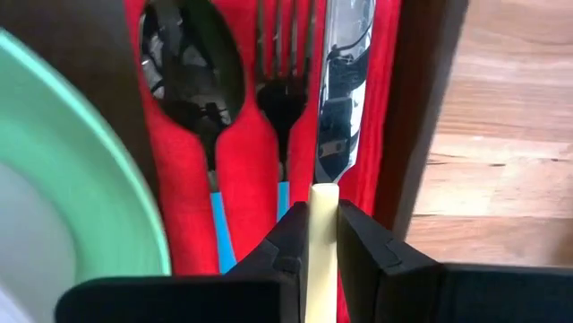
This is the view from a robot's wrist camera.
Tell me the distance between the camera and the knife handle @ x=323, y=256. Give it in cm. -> The camera sees the knife handle @ x=323, y=256 at a depth of 10.0cm.
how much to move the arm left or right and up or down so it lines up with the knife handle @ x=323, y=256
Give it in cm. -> The alignment correction needed for the knife handle @ x=323, y=256 in the gripper's frame is 0.1cm right and 1.0cm down.
